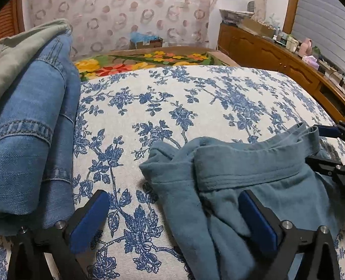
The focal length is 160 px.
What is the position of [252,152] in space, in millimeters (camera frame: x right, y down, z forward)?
(58, 8, 101)

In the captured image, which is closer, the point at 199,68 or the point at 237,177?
the point at 237,177

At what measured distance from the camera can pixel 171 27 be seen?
56.68 inches

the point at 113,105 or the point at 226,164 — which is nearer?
the point at 226,164

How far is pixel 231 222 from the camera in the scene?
0.259 feet

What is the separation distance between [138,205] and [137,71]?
0.673 feet

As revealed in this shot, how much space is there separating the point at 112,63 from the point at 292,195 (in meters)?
1.062

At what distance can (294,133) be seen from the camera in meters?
0.146

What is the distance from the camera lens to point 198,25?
4.830ft

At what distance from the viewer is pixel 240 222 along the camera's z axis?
80mm

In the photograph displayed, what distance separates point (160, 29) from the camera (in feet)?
4.728

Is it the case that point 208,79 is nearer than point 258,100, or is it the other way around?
point 258,100

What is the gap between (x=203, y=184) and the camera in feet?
0.286

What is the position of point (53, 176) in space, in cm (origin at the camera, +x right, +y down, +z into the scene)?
(-8.6, 2.5, 8.5)

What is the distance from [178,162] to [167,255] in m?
0.064

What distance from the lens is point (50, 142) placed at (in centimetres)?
8.3

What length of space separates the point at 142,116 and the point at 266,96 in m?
0.199
